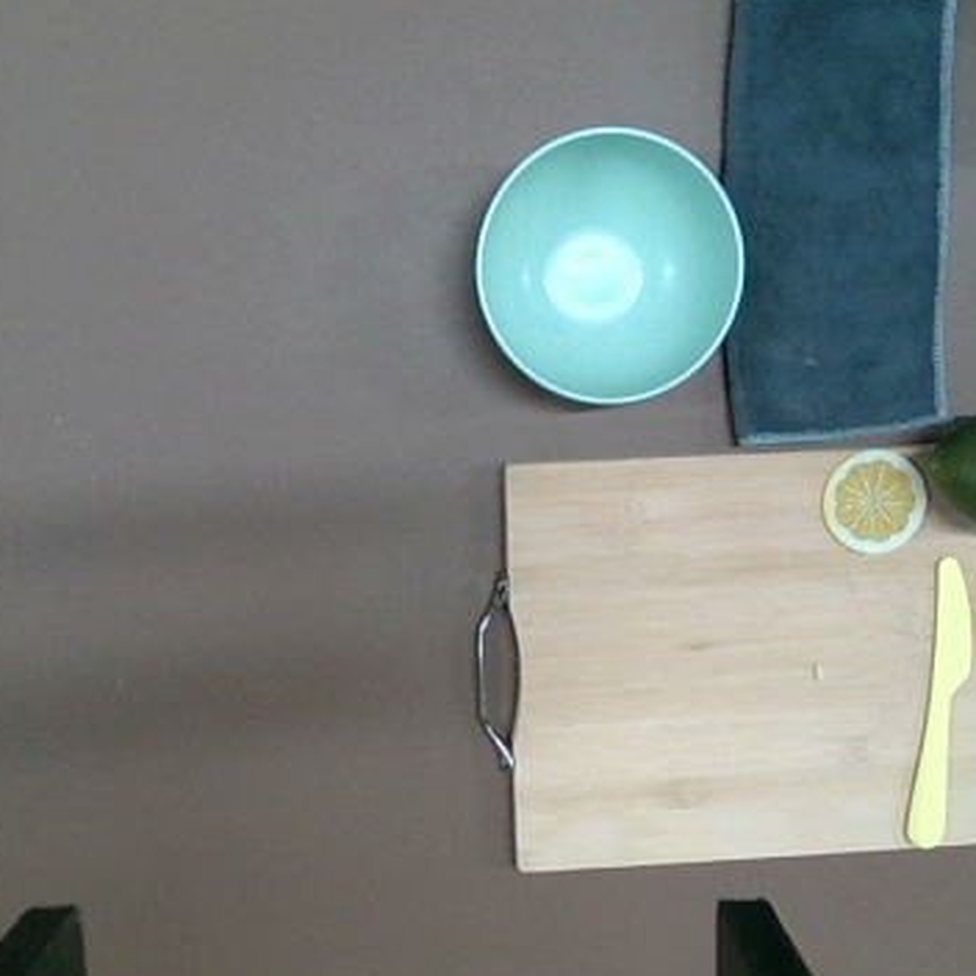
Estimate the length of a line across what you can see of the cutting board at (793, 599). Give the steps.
Actual span ≈ 23.4 cm
Edges: (787, 453), (805, 852)
Span in the image = √((805 - 787)² + (852 - 453)²) = 399 px
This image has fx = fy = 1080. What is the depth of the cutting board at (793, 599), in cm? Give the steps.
Distance from the camera = focal length · actual span / span in the image = 1080 · 23.4 / 399 = 63.3 cm
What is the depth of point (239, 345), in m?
0.57
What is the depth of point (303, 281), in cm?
56.9
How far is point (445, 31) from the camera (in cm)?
55.4
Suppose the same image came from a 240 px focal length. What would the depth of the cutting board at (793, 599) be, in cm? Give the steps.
Distance from the camera = focal length · actual span / span in the image = 240 · 23.4 / 399 = 14.1 cm
